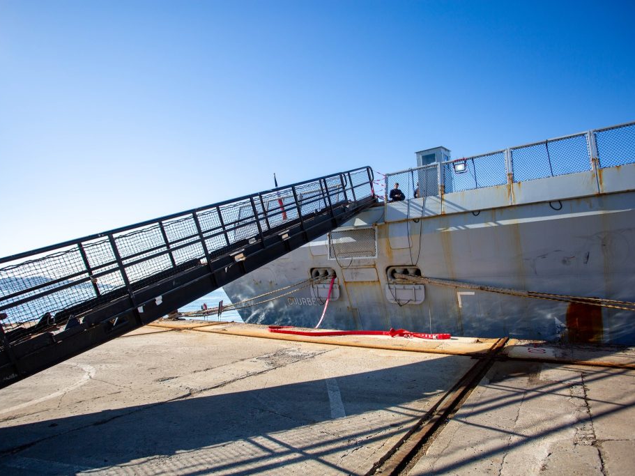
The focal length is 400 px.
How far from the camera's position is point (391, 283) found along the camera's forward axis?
1149 centimetres

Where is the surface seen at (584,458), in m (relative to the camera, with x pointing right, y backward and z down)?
(2.42, -3.61, 2.00)

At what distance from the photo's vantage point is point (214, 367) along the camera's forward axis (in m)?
7.75

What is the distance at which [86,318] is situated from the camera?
576cm

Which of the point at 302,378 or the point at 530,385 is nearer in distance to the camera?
the point at 530,385

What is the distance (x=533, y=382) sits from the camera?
18.2 ft

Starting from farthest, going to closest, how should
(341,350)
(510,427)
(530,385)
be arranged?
(341,350) > (530,385) > (510,427)

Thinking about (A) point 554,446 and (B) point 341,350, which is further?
(B) point 341,350

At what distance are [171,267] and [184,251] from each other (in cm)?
37

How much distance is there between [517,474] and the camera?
3.48 m

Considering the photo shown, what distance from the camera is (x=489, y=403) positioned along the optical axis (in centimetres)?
498

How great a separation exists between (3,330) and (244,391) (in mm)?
3234

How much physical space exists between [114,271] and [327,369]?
3.84 metres

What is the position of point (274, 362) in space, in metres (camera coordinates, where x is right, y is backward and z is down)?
(-0.82, -7.79, 2.39)

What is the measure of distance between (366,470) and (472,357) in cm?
400

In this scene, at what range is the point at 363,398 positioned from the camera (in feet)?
18.1

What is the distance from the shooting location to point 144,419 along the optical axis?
17.5ft

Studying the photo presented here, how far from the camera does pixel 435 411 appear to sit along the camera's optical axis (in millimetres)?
4900

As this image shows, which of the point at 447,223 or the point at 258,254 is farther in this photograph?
the point at 447,223

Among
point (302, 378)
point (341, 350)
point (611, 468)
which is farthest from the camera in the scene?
point (341, 350)

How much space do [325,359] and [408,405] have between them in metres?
2.72

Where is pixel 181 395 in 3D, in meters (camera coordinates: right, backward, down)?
(-2.09, -6.25, 2.43)

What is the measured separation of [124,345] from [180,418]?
247 inches
